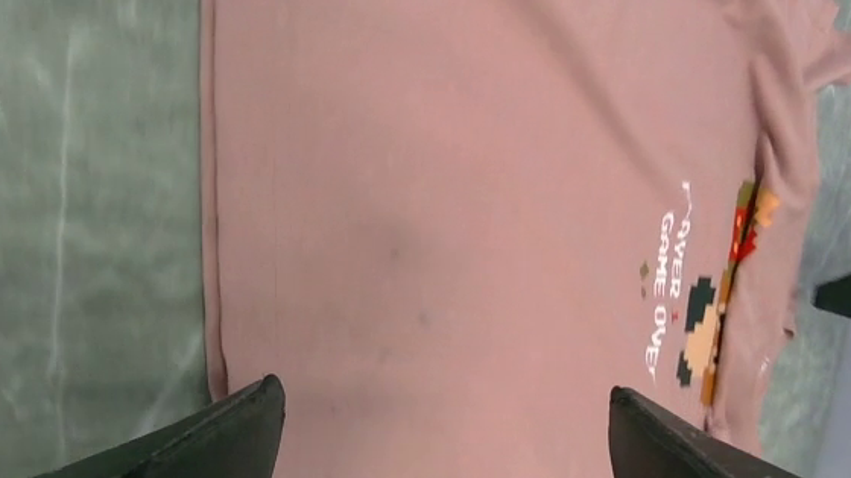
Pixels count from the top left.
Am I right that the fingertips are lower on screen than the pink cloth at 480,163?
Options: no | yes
yes
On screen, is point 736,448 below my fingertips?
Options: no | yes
yes
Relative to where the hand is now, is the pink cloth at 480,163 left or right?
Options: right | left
right
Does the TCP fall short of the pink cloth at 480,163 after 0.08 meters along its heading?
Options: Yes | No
Yes
